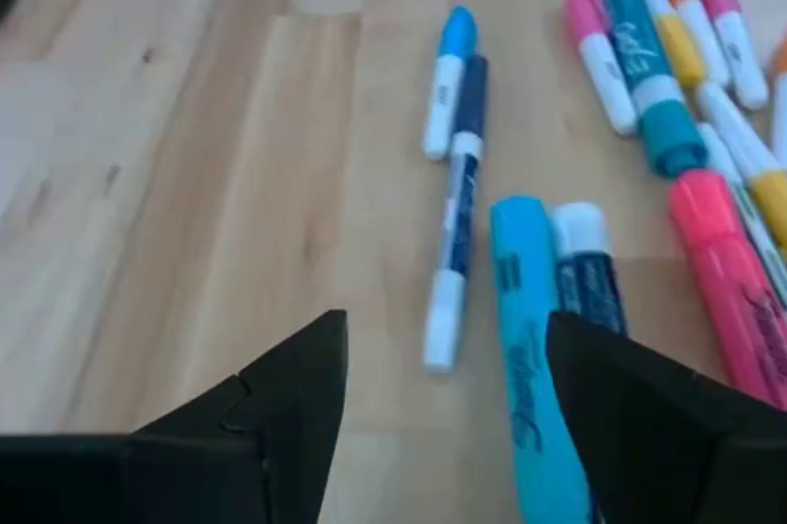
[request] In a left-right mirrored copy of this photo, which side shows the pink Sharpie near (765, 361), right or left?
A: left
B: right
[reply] A
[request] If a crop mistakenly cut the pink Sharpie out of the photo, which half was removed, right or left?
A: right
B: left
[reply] A
